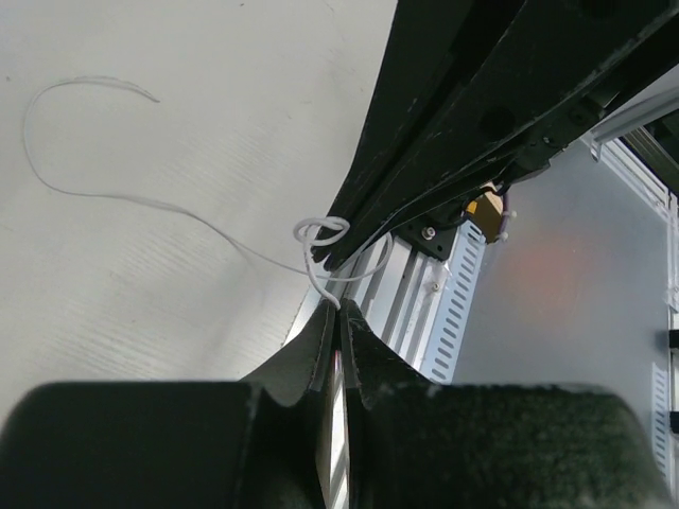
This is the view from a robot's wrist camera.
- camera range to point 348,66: 17.3 in.
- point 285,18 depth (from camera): 16.3 in.
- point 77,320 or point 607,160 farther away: Point 607,160.
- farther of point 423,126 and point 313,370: Point 423,126.
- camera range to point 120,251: 11.2 in.
